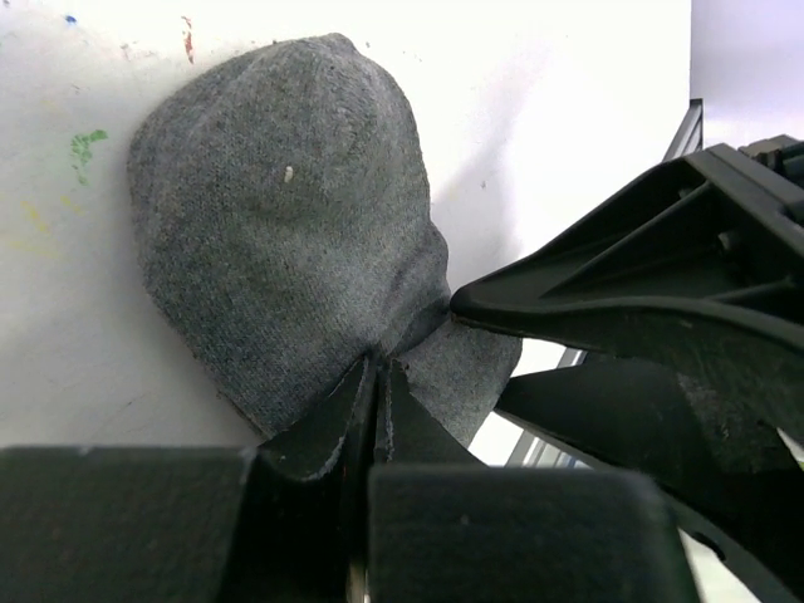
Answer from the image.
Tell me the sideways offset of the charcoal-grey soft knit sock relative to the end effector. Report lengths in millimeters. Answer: 19 to the left
